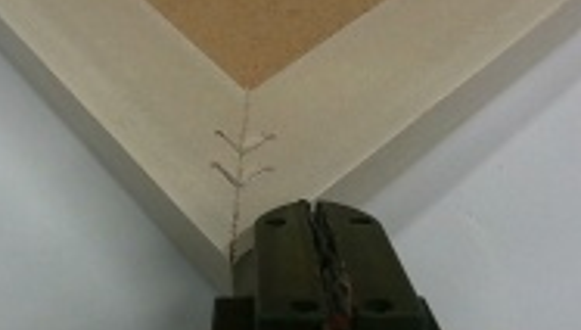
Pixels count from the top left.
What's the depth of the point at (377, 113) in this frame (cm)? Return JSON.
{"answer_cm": 12.0}
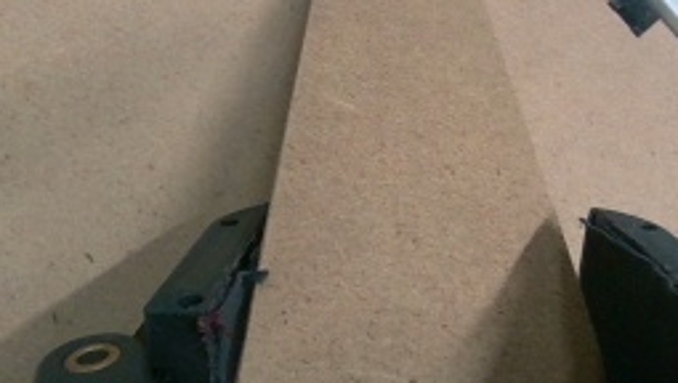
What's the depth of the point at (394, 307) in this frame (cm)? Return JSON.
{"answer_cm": 7.9}
